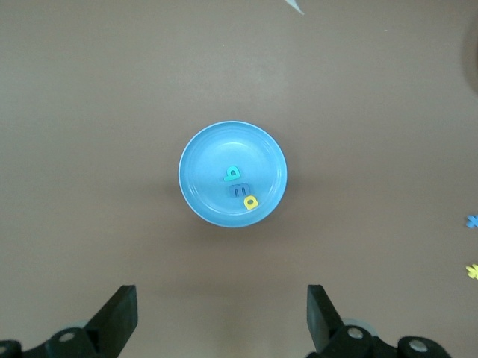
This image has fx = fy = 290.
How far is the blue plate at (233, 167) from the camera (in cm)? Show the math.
True size ≈ 19.5 cm
Opposite edges: (178, 174), (286, 174)
Apparent size = 286 − 178 = 108 px
Distance = focal length × true size / apparent size = 290 × 19.5 / 108 = 52.4 cm
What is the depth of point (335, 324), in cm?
11.4
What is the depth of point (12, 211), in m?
0.559
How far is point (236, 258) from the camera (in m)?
0.582
